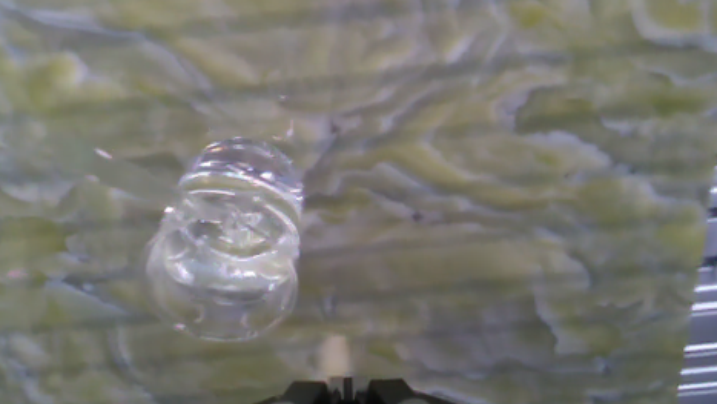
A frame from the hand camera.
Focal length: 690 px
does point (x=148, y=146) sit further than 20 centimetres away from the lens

Yes

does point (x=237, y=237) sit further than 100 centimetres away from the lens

No

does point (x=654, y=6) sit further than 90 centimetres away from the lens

No

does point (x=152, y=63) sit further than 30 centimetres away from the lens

Yes

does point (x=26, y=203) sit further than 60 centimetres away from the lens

No

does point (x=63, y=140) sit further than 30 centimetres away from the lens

Yes

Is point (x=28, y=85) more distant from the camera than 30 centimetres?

Yes

